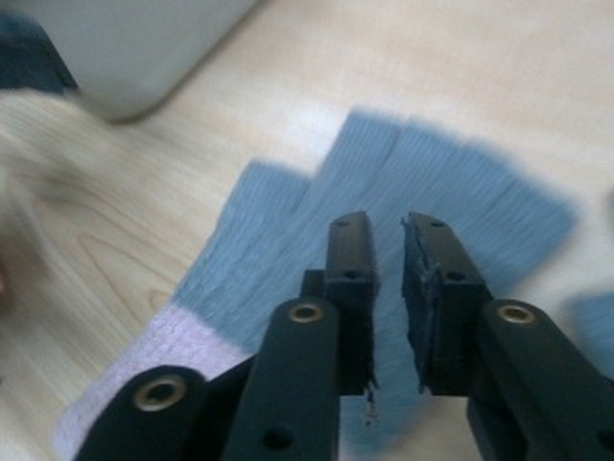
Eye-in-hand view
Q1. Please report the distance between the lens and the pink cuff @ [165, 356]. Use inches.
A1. ~5.7 in.

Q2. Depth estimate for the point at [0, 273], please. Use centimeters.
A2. ~19.3 cm.

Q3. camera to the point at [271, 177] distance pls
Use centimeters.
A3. ~16.7 cm.

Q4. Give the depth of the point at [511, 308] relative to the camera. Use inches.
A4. ~2.7 in.

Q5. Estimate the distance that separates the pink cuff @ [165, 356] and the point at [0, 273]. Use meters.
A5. ~0.101 m.

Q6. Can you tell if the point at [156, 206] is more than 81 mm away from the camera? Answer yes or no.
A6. Yes.

